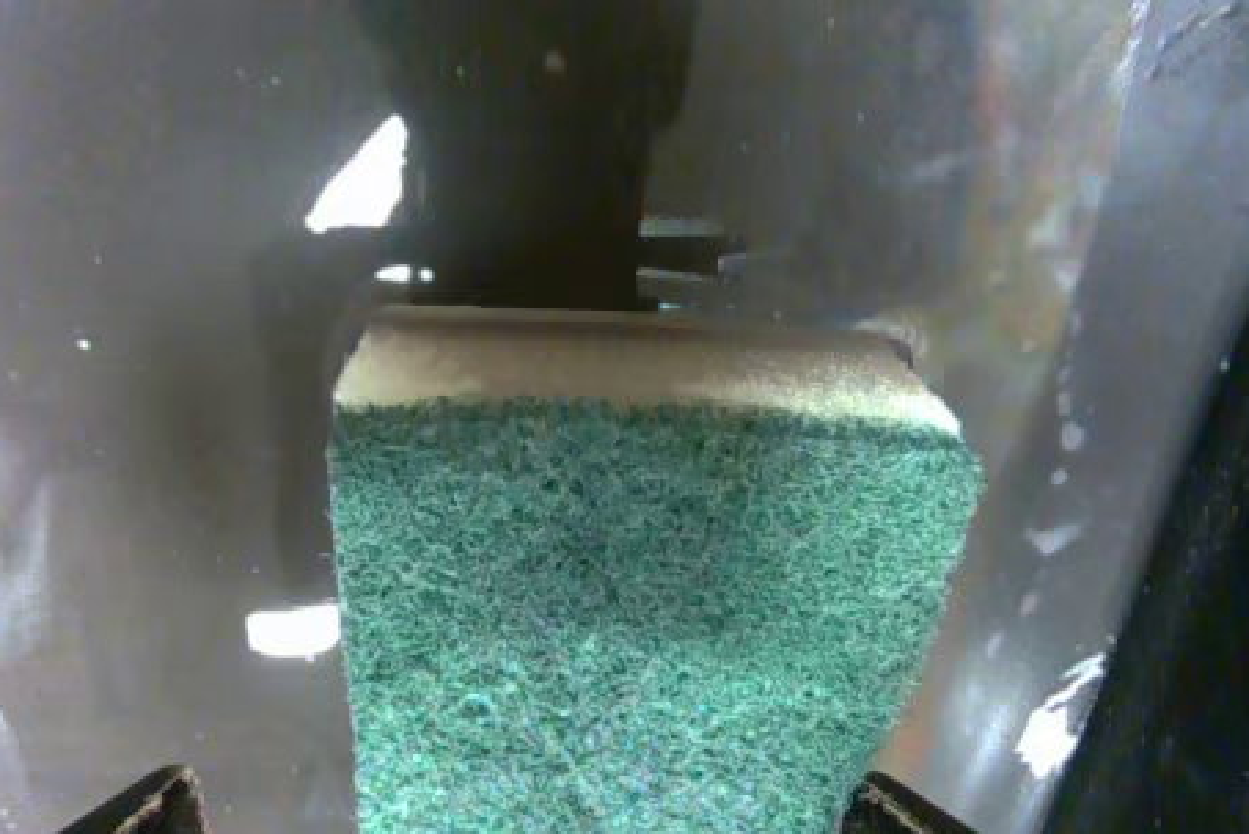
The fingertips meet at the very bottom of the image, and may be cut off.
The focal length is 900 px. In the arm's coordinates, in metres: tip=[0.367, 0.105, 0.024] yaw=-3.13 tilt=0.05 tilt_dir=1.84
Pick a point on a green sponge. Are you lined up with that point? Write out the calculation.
Green sponge: at (650, 499)
Going straight down, the gripper lands at: (515, 819)
Error right in the image ≈ 0.011 m
Error up in the image ≈ 0.040 m
Image right, in the arm's axes = (cos(yaw), sin(yaw)) = (cos(-3.13), sin(-3.13)) = (-1.000, -0.012)
Image up, in the arm's axes = (-sin(yaw), cos(yaw)) = (0.012, -1.000)
Move = error right * image right + error up * image up = 0.011 * (-1.000, -0.012) + 0.040 * (0.012, -1.000) = (-0.011, -0.040) m
New position = tip + move = (0.367, 0.105) + (-0.011, -0.040) = (0.356, 0.065) m
Distance to move = sqrt((-0.011)^2 + (-0.040)^2) = 0.041 m
Lined up (within 0.02 m)? 0.041 >= 0.02, so no
